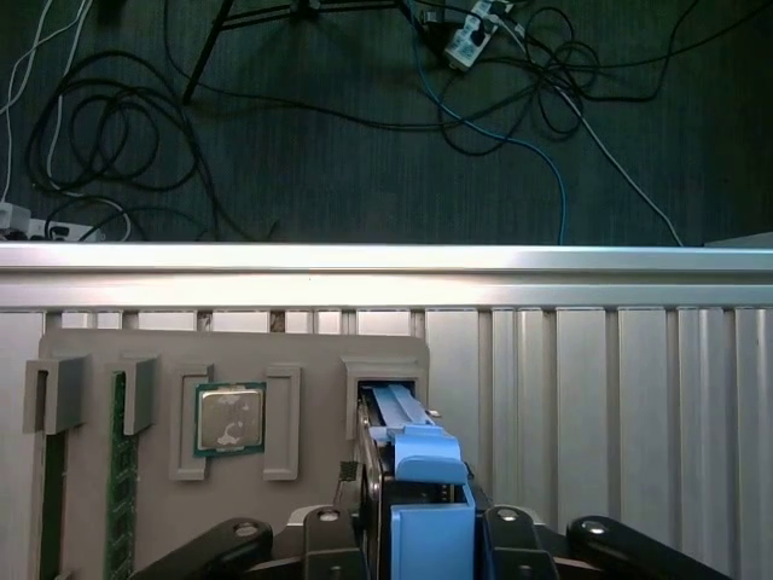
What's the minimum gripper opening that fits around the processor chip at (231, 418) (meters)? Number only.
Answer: 0.033
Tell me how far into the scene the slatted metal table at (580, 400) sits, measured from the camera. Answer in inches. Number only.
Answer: 11.3
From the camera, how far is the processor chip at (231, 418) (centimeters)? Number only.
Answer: 24.9
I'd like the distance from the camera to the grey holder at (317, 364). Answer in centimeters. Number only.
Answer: 26.2
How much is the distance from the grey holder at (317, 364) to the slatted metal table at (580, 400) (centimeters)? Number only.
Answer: 15.9
